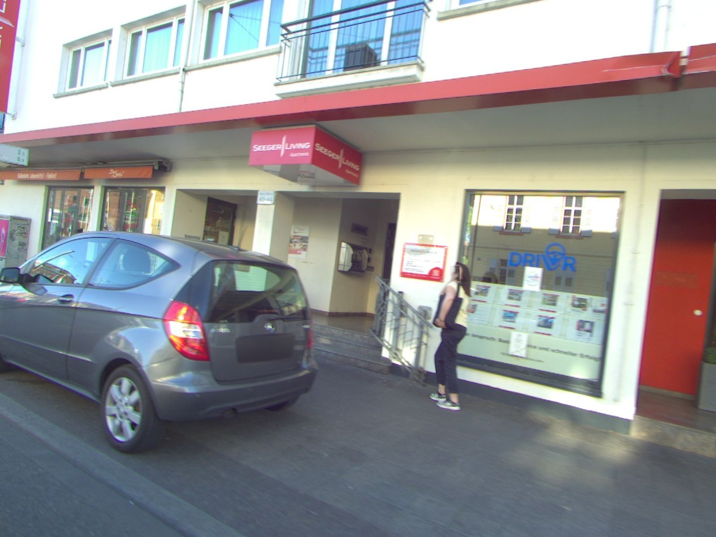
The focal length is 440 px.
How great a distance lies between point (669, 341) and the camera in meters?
6.42

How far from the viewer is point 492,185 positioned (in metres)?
6.03

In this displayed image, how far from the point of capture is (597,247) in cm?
989

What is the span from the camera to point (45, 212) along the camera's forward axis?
13169mm

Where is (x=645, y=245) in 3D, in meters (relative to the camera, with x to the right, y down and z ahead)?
(3.35, -0.26, 5.03)

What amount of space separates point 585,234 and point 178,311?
9515mm

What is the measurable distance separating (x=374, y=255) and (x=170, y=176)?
5.00m

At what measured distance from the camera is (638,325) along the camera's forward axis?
16.4ft

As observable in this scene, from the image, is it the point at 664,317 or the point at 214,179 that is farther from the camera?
the point at 214,179

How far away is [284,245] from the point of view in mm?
8516

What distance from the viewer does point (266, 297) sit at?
390cm

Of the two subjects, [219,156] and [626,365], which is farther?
[219,156]

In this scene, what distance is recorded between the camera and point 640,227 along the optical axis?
16.6 ft

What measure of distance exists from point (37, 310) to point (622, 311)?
20.0 feet

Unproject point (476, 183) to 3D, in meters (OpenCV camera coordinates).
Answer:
(1.67, -1.15, 6.17)

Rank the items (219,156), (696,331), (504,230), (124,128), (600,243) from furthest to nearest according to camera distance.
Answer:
(504,230), (600,243), (219,156), (124,128), (696,331)

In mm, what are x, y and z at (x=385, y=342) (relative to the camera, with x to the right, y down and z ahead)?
(419, 1094, 6731)

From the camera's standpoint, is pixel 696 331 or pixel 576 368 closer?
pixel 576 368

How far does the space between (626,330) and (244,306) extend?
14.3 feet

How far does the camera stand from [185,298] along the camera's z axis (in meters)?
3.24

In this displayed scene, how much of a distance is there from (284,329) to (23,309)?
8.13 ft

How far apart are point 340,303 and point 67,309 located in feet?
22.1

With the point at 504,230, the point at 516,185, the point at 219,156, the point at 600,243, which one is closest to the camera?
the point at 516,185
